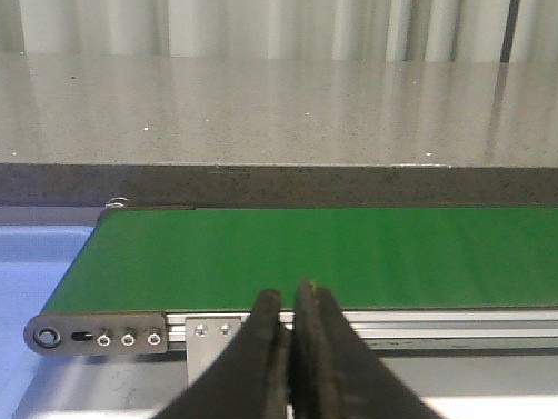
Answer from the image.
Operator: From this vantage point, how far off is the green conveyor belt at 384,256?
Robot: 39.7 cm
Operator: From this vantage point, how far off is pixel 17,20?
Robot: 108.3 cm
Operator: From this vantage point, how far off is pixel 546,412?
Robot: 35.3 cm
